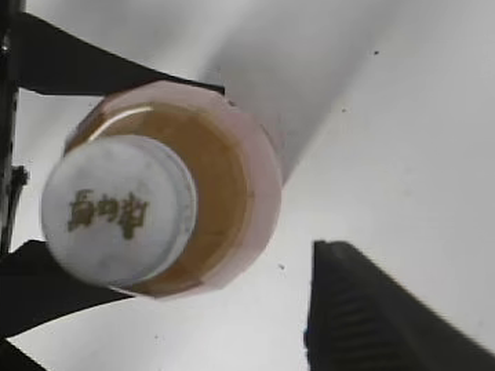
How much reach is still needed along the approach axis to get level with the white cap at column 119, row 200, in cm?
1.8 cm
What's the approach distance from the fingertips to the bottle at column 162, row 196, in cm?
1.9 cm
